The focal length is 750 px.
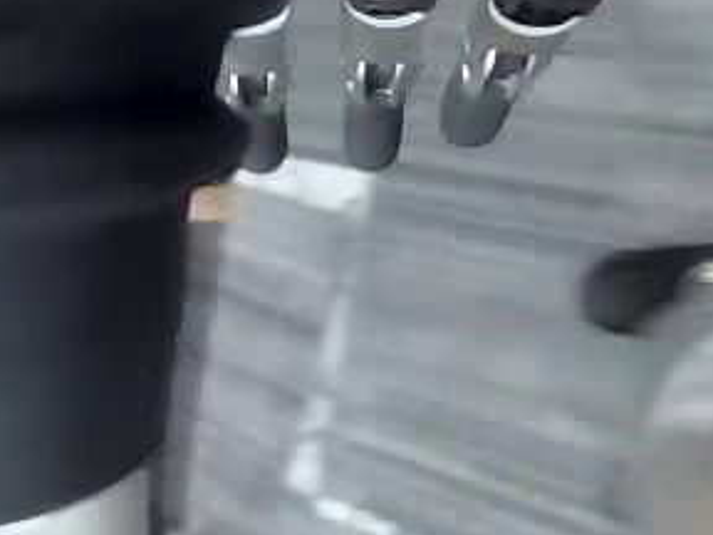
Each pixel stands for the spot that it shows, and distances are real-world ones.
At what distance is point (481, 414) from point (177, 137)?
0.641 metres

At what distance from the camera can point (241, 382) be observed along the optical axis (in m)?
0.796

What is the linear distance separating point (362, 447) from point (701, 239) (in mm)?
342

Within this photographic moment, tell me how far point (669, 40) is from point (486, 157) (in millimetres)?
155

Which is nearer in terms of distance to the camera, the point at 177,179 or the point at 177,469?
the point at 177,179

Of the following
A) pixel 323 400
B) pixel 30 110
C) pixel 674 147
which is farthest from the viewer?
pixel 323 400

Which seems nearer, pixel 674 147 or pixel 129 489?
pixel 129 489

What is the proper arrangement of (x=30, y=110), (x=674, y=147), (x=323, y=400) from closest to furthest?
1. (x=30, y=110)
2. (x=674, y=147)
3. (x=323, y=400)

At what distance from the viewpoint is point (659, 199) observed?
1.962 ft

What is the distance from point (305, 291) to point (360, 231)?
85mm

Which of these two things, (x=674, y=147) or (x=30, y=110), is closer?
(x=30, y=110)

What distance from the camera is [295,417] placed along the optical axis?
2.501 ft

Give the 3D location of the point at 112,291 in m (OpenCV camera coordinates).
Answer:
(-0.017, 0.002, 0.050)

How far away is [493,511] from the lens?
2.162 ft

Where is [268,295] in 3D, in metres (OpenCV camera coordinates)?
(-0.093, 0.030, 0.778)

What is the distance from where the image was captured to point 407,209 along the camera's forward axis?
0.700 m

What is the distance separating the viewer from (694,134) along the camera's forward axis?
58.7 cm

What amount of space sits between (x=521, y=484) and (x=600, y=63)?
347 millimetres

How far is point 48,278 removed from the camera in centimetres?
4.6

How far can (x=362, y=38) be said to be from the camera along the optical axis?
0.168 m

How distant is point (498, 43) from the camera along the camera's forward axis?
0.165m

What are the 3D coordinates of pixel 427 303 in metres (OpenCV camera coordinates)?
(0.062, 0.034, 0.691)

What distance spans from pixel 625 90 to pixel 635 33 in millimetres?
41
